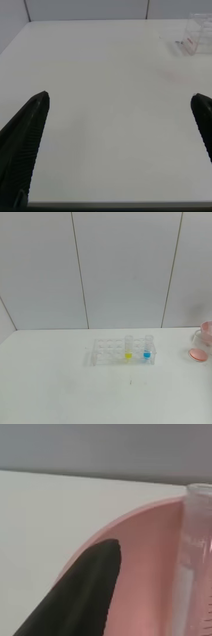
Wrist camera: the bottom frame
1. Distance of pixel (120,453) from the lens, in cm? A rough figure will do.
27 cm
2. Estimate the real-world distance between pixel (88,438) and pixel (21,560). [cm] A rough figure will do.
10 cm
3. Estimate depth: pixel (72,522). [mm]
289 mm
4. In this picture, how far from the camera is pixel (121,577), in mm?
206 mm
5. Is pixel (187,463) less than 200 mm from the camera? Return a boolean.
False
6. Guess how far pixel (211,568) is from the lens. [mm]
186 mm
